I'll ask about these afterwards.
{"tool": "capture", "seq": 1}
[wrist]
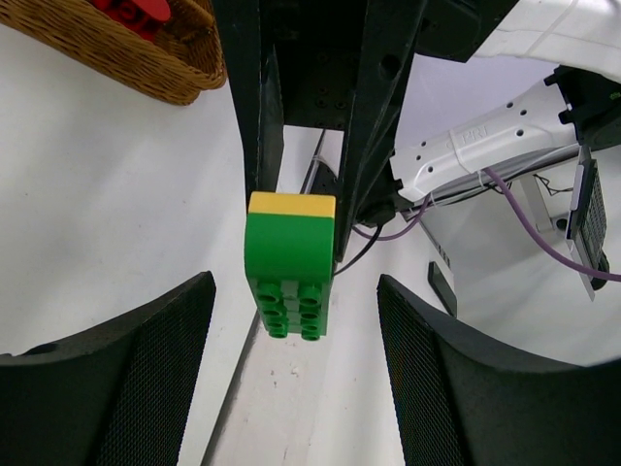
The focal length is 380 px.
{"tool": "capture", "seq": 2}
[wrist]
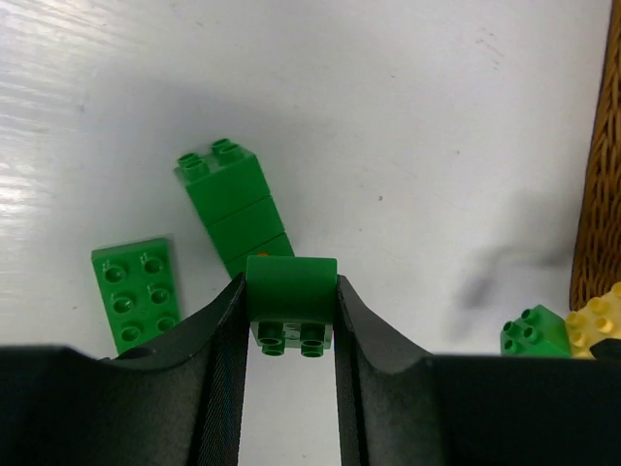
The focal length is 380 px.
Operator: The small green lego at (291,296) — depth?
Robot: 12.8 cm
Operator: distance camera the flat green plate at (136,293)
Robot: 17.1 cm
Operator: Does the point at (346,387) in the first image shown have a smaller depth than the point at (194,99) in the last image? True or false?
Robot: false
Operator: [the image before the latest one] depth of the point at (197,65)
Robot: 43.4 cm
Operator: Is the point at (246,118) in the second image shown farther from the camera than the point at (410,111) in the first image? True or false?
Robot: false
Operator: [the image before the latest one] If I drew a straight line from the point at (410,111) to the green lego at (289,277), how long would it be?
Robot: 70.2 cm
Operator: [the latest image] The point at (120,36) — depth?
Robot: 14.4 cm
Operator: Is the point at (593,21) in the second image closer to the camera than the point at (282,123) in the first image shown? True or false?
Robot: false
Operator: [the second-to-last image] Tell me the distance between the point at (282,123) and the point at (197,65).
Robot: 30.7 cm
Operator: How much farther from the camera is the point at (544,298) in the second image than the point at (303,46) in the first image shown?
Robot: 20.8 cm
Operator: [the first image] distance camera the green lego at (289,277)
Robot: 12.6 cm
